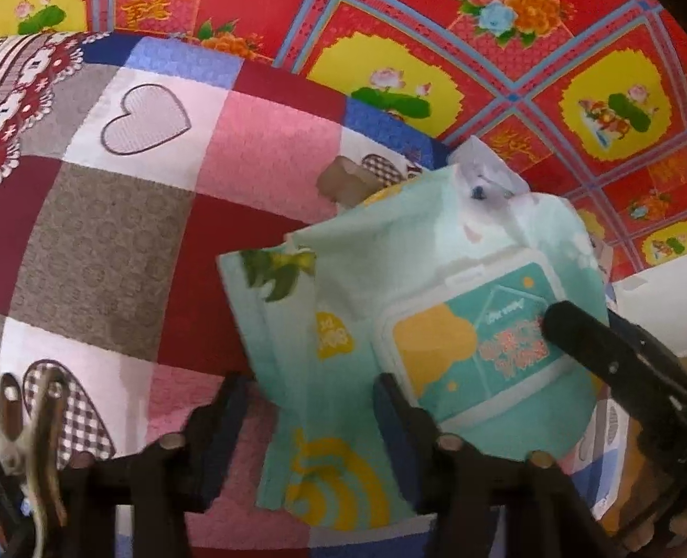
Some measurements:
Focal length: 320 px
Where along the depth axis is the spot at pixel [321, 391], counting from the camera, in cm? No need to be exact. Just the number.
12

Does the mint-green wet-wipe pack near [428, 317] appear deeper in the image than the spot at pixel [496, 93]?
No

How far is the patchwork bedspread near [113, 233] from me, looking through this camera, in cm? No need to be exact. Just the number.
12

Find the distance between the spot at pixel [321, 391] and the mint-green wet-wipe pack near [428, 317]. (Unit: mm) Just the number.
53

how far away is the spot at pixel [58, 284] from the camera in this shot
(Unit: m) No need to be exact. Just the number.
0.10

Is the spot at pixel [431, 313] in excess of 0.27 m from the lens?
No

